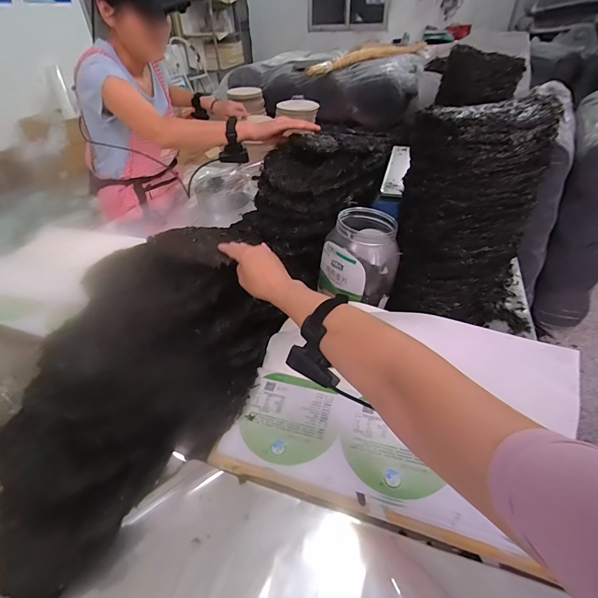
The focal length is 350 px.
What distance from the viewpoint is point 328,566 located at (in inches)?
16.92

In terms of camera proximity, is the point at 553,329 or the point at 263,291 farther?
the point at 553,329

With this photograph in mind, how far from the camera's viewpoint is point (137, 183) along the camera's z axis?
115.3 cm

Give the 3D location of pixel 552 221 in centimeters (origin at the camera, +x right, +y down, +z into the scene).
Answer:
(93.7, -28.8, 129.6)

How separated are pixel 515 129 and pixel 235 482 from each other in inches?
24.32

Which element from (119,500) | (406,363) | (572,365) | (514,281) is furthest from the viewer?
(514,281)

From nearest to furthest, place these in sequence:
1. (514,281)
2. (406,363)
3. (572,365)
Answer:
1. (406,363)
2. (572,365)
3. (514,281)

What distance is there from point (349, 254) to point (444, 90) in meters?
0.763

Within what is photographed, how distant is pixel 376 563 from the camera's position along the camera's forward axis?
16.95 inches

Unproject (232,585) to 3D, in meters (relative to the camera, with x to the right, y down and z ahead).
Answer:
(-0.077, 0.334, 0.408)

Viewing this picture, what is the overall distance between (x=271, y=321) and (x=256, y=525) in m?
0.286

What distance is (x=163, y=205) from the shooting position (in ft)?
4.023

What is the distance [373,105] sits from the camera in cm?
143.6

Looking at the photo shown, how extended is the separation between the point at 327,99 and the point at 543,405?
1318 millimetres

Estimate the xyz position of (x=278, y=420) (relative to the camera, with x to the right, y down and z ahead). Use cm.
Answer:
(-3.1, 18.3, 52.7)

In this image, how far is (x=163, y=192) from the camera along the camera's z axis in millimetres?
1206

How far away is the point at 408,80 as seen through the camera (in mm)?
1352

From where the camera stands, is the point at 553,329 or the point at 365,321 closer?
the point at 365,321

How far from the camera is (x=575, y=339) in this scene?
161.6 centimetres

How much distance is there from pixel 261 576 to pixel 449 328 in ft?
1.448

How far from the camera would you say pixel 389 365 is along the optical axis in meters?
0.338

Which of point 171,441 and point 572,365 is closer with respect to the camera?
point 171,441

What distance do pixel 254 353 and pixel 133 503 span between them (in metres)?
0.254
